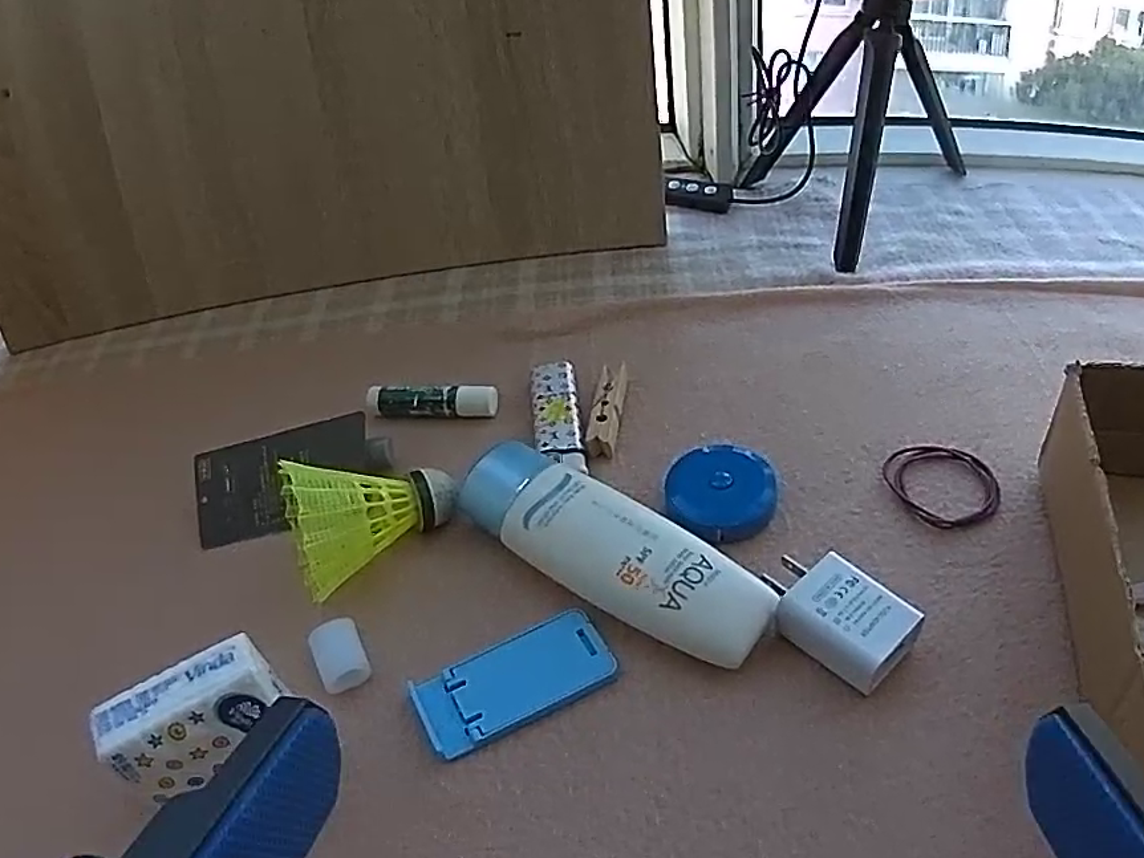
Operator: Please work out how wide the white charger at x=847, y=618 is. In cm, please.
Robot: Looks like 5.1 cm.
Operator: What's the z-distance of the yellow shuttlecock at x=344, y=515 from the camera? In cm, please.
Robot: 32.1 cm from the camera.
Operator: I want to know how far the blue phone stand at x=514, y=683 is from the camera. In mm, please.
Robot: It's 304 mm away.
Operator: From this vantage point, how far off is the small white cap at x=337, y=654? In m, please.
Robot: It's about 0.307 m away.
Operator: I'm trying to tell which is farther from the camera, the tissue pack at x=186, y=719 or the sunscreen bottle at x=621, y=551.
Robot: Probably the sunscreen bottle.
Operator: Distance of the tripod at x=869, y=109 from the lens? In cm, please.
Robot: 46.6 cm, roughly.
